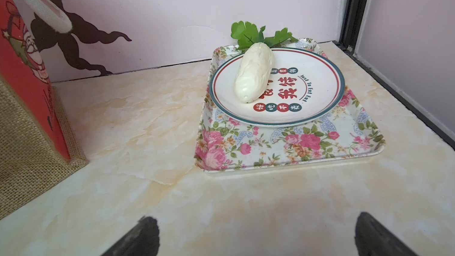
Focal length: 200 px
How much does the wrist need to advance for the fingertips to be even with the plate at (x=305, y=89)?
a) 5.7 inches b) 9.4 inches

b

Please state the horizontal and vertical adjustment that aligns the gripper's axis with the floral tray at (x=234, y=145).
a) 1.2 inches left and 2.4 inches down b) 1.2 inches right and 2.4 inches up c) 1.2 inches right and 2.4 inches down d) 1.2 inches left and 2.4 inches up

a

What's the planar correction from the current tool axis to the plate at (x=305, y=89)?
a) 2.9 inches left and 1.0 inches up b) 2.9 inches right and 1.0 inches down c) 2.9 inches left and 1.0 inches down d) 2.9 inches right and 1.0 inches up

b

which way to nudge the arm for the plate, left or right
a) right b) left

a

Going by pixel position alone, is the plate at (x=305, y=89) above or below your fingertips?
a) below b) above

b

